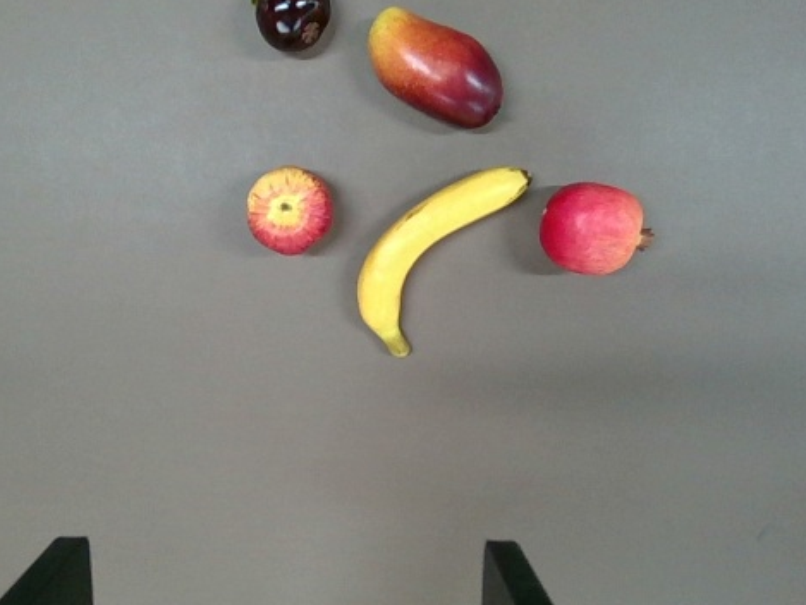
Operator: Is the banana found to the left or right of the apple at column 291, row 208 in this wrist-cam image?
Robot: right
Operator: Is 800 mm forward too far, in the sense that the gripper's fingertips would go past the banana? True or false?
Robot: true
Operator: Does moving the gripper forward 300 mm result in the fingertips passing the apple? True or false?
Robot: false
